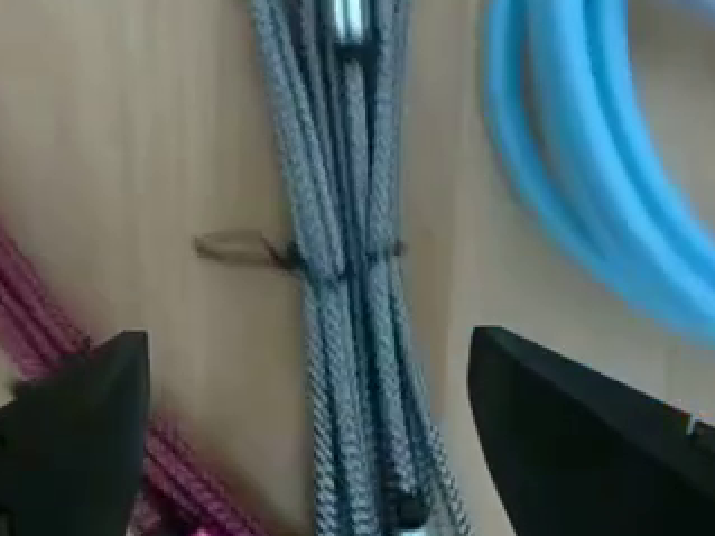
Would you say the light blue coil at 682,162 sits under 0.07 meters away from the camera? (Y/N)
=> N.
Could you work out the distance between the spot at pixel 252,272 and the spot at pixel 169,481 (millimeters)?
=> 43 millimeters.
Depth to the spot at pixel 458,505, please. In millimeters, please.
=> 152 millimeters.
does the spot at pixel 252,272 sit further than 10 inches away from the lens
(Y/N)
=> N.
